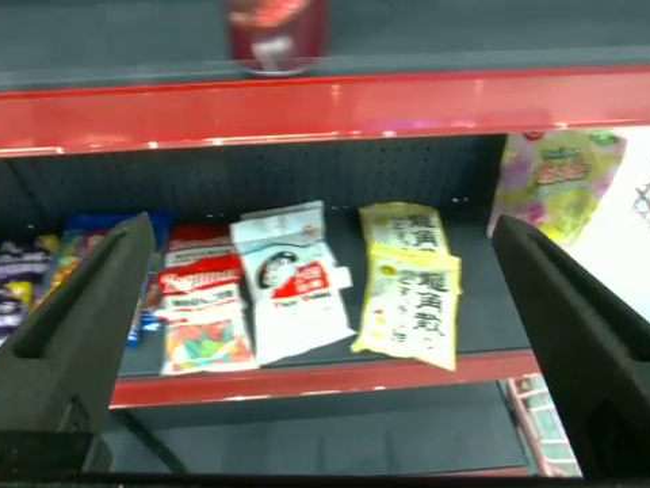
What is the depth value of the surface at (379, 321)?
62.6 cm.
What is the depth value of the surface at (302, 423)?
93.4 cm.
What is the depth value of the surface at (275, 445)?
90.3 cm.
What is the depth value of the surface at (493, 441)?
94.4 cm.
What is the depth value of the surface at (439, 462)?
91.1 cm.
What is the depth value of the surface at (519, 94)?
31.2 cm.
